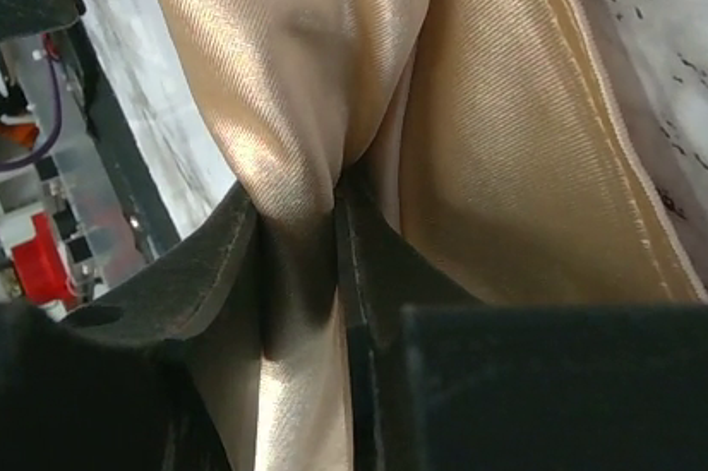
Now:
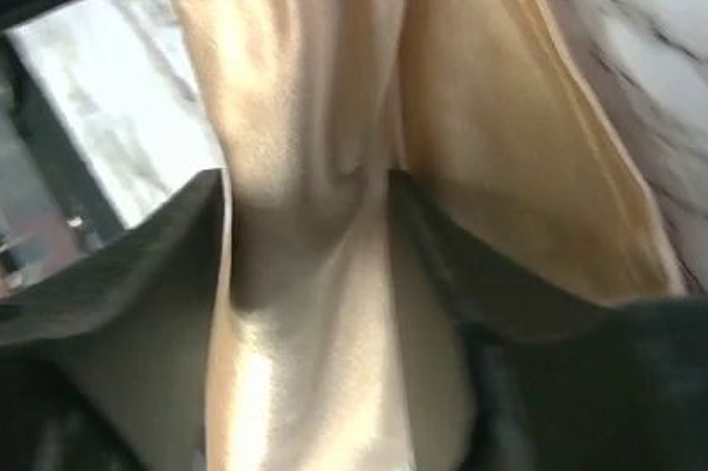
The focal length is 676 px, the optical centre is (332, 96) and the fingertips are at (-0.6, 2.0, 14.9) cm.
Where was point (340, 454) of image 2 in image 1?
out of view
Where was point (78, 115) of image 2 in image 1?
[137, 119]
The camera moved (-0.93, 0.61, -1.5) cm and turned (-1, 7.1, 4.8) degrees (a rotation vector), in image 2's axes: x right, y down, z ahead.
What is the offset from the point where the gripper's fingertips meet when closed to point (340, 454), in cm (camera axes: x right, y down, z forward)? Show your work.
In image 1: out of view, so can't triangulate
Estimated depth ≈ 16.7 cm
Right of the camera ≈ 0.2 cm
Down from the camera ≈ 9.0 cm
Offset = (right, down, depth) − fingertips = (0.2, 9.0, 16.7) − (-0.6, 2.0, 14.9) = (0.8, 7.0, 1.8) cm
Would the fingertips close on that exact spot? no
